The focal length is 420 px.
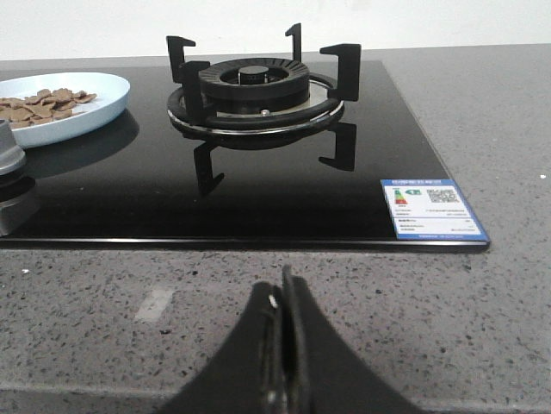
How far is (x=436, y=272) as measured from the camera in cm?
21.3

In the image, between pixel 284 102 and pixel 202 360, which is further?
pixel 284 102

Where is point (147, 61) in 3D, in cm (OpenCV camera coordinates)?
(-19.5, -21.1, 66.6)

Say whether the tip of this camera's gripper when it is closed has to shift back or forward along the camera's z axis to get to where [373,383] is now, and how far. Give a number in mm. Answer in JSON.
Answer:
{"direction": "back", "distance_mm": 48}

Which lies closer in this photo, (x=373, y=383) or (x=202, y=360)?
(x=373, y=383)

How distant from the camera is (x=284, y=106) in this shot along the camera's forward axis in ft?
1.280

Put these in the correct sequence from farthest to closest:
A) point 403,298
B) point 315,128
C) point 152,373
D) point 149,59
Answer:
1. point 149,59
2. point 315,128
3. point 403,298
4. point 152,373

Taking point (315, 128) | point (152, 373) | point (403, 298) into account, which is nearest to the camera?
point (152, 373)

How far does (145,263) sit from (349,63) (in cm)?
24.7

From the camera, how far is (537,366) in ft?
0.542

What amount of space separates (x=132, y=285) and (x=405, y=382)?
134 mm

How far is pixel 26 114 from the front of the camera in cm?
40.1

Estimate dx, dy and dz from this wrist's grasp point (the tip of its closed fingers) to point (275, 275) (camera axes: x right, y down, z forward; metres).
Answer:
(-0.001, 0.008, 0.099)

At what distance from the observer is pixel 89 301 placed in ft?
0.672

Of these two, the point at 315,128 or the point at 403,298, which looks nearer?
the point at 403,298

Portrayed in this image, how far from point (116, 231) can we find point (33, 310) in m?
0.060

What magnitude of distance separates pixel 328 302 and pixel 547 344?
0.090 meters

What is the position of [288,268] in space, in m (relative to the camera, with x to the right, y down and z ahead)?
(0.008, 0.036, 0.212)

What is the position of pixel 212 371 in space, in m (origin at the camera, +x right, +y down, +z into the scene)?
(-0.010, 0.030, 0.073)

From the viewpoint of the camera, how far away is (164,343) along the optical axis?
0.182 meters

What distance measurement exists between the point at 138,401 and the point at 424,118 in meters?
0.341

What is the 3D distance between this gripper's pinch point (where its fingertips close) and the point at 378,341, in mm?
80

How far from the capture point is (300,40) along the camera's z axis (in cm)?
49.6

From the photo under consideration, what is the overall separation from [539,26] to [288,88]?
48.7 centimetres

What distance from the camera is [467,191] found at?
0.280 meters

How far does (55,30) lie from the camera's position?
69.2 cm

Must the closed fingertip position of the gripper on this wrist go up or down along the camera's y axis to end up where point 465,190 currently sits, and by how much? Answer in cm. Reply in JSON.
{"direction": "up", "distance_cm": 3.6}
